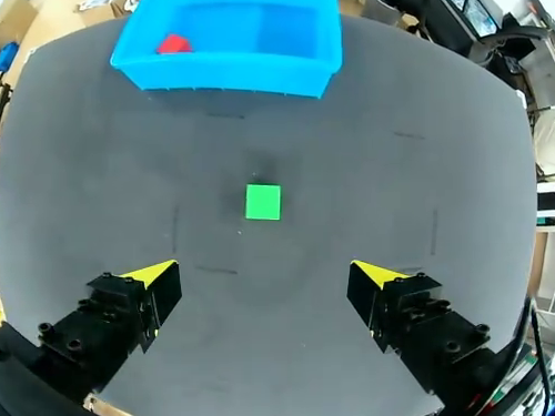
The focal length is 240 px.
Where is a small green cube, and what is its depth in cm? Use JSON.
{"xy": [261, 201], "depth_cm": 19.9}
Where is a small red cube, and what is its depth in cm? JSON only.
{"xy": [172, 43], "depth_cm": 21.3}
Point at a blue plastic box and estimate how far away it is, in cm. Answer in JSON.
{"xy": [254, 74], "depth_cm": 20.6}
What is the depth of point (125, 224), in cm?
21.9
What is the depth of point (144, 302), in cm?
6.4
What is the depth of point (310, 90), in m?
0.23
